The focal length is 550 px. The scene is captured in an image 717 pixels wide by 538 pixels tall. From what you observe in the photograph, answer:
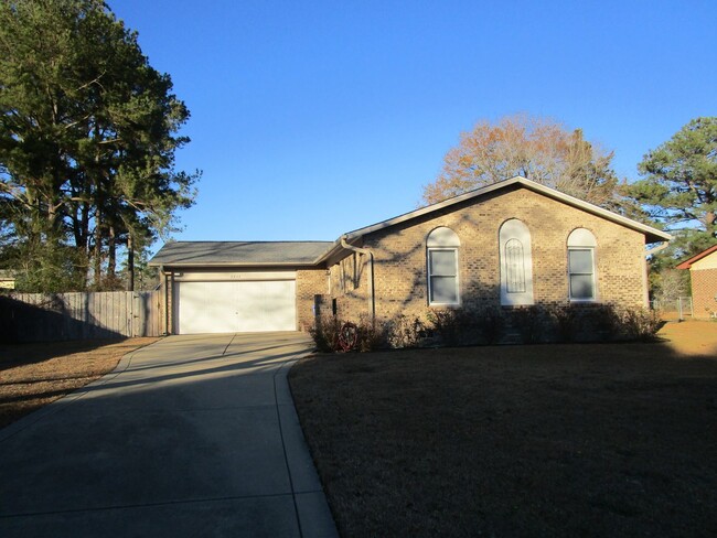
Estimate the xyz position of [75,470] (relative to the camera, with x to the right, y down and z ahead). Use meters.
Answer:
(-2.62, 1.86, 5.13)

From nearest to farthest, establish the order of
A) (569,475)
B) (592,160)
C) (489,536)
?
(489,536)
(569,475)
(592,160)

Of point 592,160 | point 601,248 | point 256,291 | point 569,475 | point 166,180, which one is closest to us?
point 569,475

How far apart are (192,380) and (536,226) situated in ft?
35.3

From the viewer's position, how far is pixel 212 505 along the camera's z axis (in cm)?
429

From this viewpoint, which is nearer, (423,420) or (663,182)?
(423,420)

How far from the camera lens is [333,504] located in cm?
418

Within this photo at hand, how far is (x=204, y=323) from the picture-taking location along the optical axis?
2178 centimetres

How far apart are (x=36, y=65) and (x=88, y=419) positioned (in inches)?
847

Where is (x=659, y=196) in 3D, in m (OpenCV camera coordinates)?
(21.19, -5.09, 39.06)

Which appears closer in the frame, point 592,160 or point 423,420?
point 423,420

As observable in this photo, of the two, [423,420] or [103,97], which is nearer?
[423,420]

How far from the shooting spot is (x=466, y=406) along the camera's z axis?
23.3ft

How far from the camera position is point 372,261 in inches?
585

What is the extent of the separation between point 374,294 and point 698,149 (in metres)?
34.6

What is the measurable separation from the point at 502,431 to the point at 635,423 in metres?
1.54

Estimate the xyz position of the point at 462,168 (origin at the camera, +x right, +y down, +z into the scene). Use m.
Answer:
(7.37, -7.13, 39.16)

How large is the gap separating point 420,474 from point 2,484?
3.60 m

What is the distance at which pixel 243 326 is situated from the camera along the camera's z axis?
22.1 metres

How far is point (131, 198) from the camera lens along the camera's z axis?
25594 millimetres

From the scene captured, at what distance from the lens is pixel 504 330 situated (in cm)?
1537

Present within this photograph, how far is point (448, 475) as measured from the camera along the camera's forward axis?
4.60 metres

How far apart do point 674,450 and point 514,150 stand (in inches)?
1350
